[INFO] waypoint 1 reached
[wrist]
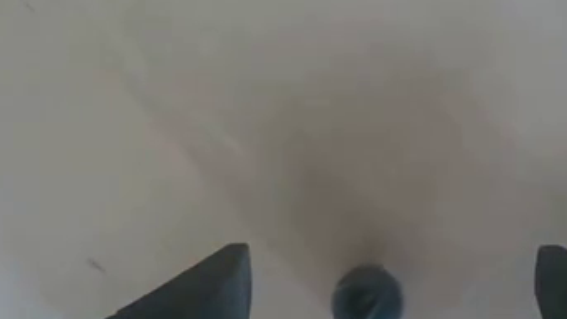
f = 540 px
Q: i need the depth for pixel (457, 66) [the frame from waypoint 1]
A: Close to 10.4 cm.
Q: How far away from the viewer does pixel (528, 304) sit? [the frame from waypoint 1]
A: About 10.5 cm.
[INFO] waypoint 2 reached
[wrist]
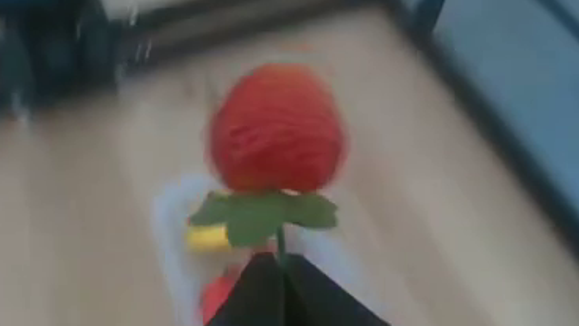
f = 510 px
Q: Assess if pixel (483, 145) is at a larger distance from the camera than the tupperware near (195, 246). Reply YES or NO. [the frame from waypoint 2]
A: YES
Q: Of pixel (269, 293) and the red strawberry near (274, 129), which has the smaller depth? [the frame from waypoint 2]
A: Pixel (269, 293), by the look of it.
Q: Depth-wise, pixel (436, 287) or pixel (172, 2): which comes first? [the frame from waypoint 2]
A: Pixel (436, 287) is closer to the camera.
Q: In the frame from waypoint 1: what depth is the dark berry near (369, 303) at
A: Somewhere near 10.8 cm.
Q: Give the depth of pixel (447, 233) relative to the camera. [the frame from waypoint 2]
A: About 46.6 cm.
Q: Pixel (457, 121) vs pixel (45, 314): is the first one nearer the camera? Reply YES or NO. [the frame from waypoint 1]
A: YES
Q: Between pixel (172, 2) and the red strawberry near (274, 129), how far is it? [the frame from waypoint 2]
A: Approximately 50.4 cm.
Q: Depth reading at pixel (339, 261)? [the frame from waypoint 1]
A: I'd say 11.2 cm.
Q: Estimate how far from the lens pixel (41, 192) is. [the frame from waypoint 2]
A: Its depth is about 44.1 cm.
